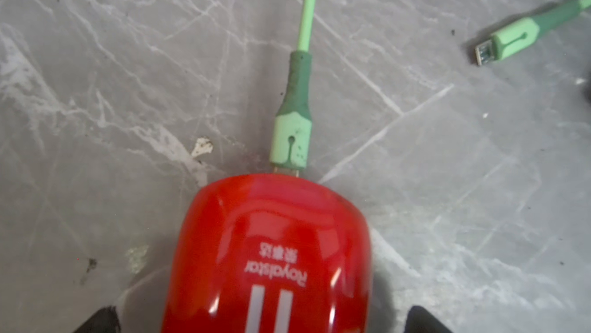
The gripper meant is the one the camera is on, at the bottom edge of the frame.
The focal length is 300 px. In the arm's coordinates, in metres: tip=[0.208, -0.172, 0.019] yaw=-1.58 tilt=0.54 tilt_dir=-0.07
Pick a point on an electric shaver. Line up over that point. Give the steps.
Electric shaver: at (269, 262)
Where the gripper would land: (263, 323)
Gap right in the picture ≈ 0.001 m
Gap up in the picture ≈ 0.025 m
Picture right, in the arm's axes = (cos(yaw), sin(yaw)) = (cos(-1.58), sin(-1.58)) = (-0.009, -1.000)
Picture up, in the arm's axes = (-sin(yaw), cos(yaw)) = (1.000, -0.009)
Move = gap right × picture right + gap up × picture up = 0.001 × (-0.009, -1.000) + 0.025 × (1.000, -0.009) = (0.025, -0.001) m
New position = tip + move = (0.208, -0.172) + (0.025, -0.001) = (0.233, -0.173) m
Length of the move = √(0.025² + (-0.001)²) = 0.025 m
Lined up already (within 0.02 m)? 0.025 ≥ 0.02, so no
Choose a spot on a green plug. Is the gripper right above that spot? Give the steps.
Green plug: at (290, 137)
Where the gripper would land: (263, 323)
Gap right in the picture ≈ 0.009 m
Gap up in the picture ≈ 0.056 m
Picture right, in the arm's axes = (cos(yaw), sin(yaw)) = (cos(-1.58), sin(-1.58)) = (-0.009, -1.000)
Picture up, in the arm's axes = (-sin(yaw), cos(yaw)) = (1.000, -0.009)
Move = gap right × picture right + gap up × picture up = 0.009 × (-0.009, -1.000) + 0.056 × (1.000, -0.009) = (0.056, -0.010) m
New position = tip + move = (0.208, -0.172) + (0.056, -0.010) = (0.264, -0.182) m
Length of the move = √(0.056² + (-0.010)²) = 0.057 m
Lined up (within 0.02 m)? 0.057 ≥ 0.02, so no
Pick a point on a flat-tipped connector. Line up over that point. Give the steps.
Flat-tipped connector: at (505, 41)
Where the gripper would land: (263, 323)
Gap right in the picture ≈ 0.082 m
Gap up in the picture ≈ 0.086 m
Picture right, in the arm's axes = (cos(yaw), sin(yaw)) = (cos(-1.58), sin(-1.58)) = (-0.009, -1.000)
Picture up, in the arm's axes = (-sin(yaw), cos(yaw)) = (1.000, -0.009)
Move = gap right × picture right + gap up × picture up = 0.082 × (-0.009, -1.000) + 0.086 × (1.000, -0.009) = (0.085, -0.083) m
New position = tip + move = (0.208, -0.172) + (0.085, -0.083) = (0.293, -0.255) m
Length of the move = √(0.085² + (-0.083)²) = 0.119 m
Lined up already (within 0.02 m)? 0.119 ≥ 0.02, so no
